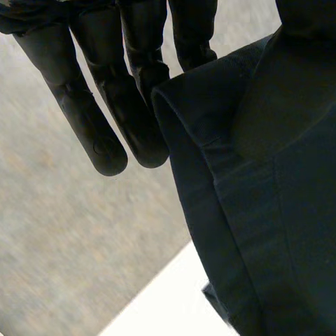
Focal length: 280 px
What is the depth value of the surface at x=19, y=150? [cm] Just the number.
65.0
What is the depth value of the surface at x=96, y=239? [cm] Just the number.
68.7
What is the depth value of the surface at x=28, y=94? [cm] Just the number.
65.9
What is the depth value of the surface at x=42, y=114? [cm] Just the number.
66.6
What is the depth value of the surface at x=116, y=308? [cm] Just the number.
69.3
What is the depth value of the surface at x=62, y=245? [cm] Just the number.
66.7
